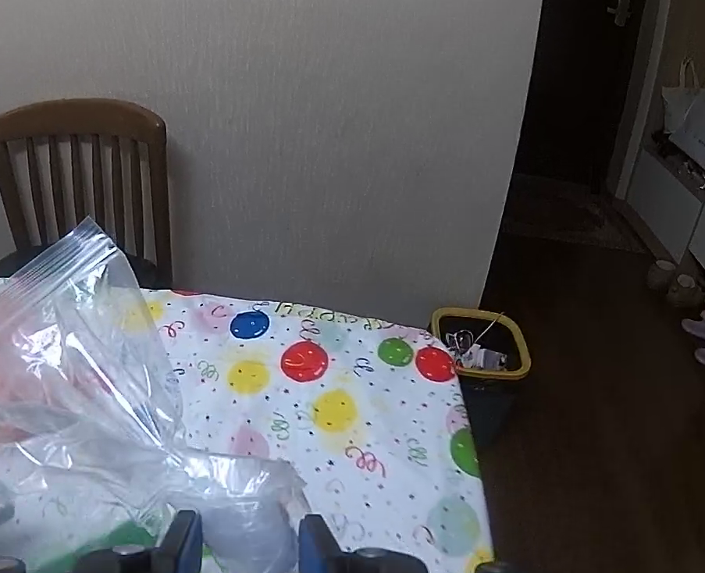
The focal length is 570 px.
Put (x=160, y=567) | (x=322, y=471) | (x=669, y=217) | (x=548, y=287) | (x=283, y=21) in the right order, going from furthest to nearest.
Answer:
(x=669, y=217) > (x=548, y=287) > (x=283, y=21) > (x=322, y=471) > (x=160, y=567)

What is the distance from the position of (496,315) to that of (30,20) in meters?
1.247

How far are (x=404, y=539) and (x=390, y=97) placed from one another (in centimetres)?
94.6

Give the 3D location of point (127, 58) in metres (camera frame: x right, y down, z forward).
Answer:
(-0.431, -0.484, 1.064)

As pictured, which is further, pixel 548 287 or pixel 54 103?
pixel 548 287

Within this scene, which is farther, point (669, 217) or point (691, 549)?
point (669, 217)

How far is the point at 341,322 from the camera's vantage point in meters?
0.582

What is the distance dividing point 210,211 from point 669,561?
139.3 cm

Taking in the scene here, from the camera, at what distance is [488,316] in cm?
140.2

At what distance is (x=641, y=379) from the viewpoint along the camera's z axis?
69.00 inches

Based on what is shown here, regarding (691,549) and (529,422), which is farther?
(529,422)

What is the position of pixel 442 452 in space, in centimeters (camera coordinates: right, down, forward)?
(7.6, 13.3, 46.0)

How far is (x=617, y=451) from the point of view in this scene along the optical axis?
1.476m

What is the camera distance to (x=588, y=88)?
2.648 metres

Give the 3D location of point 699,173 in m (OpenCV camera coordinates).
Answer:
(1.565, -0.565, 2.245)

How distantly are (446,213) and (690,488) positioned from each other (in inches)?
40.75

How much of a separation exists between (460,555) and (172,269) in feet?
3.670

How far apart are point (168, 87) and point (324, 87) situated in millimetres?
314

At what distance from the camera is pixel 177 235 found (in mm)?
1300

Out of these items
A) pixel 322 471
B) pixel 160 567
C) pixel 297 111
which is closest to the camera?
pixel 160 567

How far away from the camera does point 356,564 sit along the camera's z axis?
9.7cm

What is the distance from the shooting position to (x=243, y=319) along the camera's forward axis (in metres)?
0.567

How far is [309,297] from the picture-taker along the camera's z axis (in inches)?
55.76
